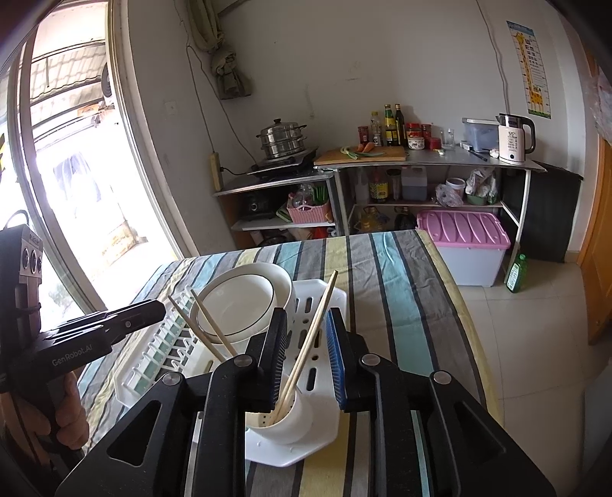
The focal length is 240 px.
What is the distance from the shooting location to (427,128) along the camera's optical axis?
3.605ft

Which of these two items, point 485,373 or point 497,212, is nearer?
point 485,373

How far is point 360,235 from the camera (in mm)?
516

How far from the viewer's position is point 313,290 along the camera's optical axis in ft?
1.273

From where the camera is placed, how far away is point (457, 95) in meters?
0.915

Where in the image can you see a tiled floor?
[535,325]

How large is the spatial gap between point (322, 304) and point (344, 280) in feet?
0.743

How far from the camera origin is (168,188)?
104.1cm

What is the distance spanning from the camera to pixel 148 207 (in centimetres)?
112.0

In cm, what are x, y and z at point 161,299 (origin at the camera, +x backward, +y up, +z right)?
(-48.8, -10.4, -34.6)

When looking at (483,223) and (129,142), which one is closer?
(129,142)

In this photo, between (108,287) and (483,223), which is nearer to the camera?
(483,223)

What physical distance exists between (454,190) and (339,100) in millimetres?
876

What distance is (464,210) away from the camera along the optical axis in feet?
3.929

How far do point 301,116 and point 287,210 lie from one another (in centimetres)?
65.0

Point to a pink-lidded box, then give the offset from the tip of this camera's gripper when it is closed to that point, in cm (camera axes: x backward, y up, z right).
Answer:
(463, 229), offset (-93.2, 18.3, 85.8)

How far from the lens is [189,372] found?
11.39 inches

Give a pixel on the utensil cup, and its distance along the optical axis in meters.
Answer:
(282, 422), 0.165 meters

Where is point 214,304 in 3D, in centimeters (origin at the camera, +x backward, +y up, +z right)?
(-33.1, -7.1, -13.5)

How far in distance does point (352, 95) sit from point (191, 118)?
3.164ft
